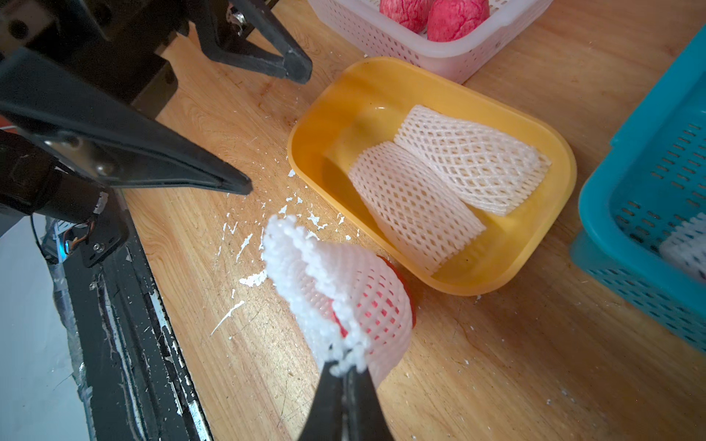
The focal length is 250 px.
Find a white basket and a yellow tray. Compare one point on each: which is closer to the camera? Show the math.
White basket: pixel (479, 46), depth ~ 21.2 cm
Yellow tray: pixel (356, 115), depth ~ 32.7 cm
Compare the depths: 21.2 < 32.7
Answer: white basket
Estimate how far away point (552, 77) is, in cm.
29.2
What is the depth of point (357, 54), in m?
0.39
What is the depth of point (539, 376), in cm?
20.4
